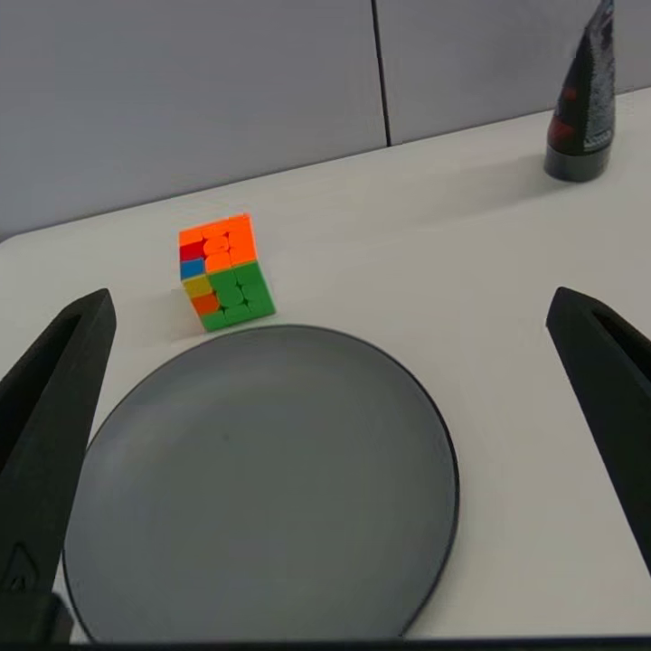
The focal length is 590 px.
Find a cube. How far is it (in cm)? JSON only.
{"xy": [224, 283], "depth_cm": 40.6}
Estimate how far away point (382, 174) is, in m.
0.524
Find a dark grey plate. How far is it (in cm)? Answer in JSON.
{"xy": [268, 498], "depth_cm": 33.4}
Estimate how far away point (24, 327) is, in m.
0.490
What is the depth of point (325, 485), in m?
0.331
